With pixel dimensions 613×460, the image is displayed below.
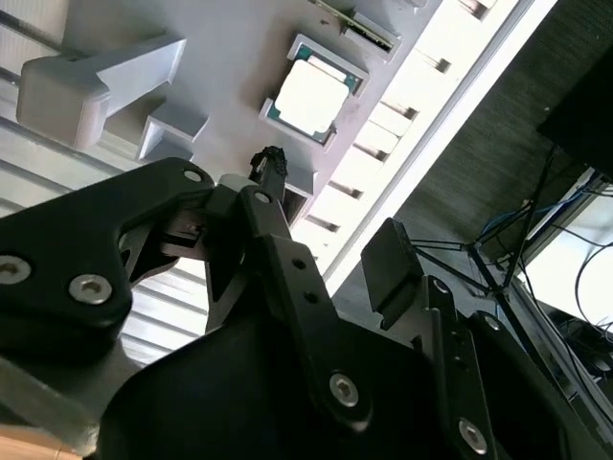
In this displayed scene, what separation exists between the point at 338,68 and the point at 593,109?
3.483 feet

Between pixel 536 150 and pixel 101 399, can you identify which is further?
pixel 536 150

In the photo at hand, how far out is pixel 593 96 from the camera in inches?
39.67

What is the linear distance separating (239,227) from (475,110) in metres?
1.19

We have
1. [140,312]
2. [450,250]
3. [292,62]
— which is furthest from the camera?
[450,250]

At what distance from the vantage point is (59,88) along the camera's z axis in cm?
14.5

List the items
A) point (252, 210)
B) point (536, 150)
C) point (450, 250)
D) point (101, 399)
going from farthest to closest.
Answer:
point (450, 250) → point (536, 150) → point (252, 210) → point (101, 399)

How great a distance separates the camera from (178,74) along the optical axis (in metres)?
0.27

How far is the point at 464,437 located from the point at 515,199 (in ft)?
4.60

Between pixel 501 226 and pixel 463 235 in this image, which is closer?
pixel 501 226

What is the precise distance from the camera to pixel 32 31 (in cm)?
26.6

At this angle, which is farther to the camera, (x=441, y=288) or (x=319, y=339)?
(x=441, y=288)

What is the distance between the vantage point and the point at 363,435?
6.4cm

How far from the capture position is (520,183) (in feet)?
4.09

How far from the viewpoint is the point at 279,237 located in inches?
3.82

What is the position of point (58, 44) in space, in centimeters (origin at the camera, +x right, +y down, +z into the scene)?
(-17.7, -13.1, 27.0)

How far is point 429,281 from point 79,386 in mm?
99

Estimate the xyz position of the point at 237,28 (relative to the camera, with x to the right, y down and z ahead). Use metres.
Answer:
(-0.047, -0.136, 0.258)

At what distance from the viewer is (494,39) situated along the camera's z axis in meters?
0.27

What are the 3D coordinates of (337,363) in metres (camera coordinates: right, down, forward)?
(0.006, 0.025, 0.070)

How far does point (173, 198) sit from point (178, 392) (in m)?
0.05

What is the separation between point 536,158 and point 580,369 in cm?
62.8

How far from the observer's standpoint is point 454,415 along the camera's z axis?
0.07m
